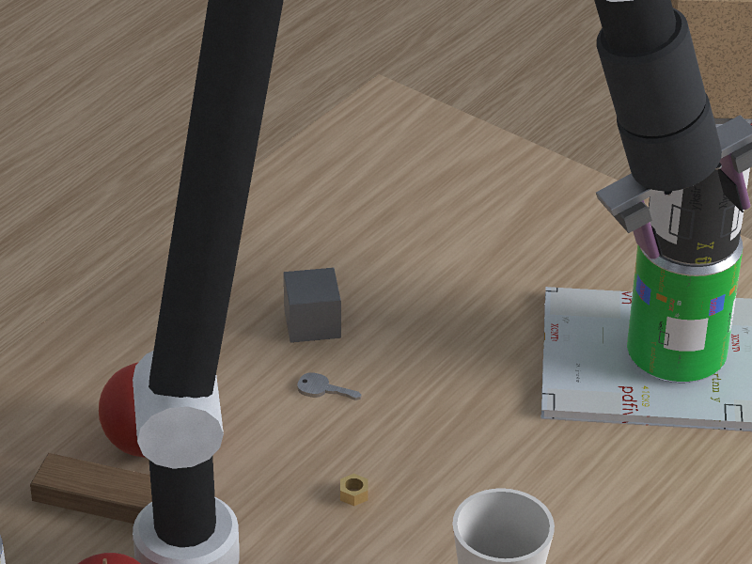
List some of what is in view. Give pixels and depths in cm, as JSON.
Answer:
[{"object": "nut", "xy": [353, 484], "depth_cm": 156.8}, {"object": "cube", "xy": [312, 305], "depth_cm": 166.6}]

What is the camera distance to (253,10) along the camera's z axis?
48.00 inches

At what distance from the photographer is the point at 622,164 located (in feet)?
11.044

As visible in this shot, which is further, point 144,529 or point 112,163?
point 112,163

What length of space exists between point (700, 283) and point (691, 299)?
15 millimetres

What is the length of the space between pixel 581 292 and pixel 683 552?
266 millimetres

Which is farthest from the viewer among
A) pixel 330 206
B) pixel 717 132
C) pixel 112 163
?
pixel 112 163

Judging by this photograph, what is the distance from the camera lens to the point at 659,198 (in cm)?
155.3

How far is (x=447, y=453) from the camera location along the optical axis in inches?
62.94

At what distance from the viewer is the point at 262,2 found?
3.993 ft

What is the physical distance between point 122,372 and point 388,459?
0.197 m

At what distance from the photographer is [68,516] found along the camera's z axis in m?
1.548

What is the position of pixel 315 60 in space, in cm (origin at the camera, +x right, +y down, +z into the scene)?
(-9.6, -35.1, 356.8)

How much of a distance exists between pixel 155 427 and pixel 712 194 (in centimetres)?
41.7

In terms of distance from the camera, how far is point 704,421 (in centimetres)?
161.8

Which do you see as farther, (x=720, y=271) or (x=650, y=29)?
(x=720, y=271)

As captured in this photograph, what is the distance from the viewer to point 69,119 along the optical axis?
11.287 feet

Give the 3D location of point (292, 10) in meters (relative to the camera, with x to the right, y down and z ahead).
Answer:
(-0.136, -0.443, 3.677)
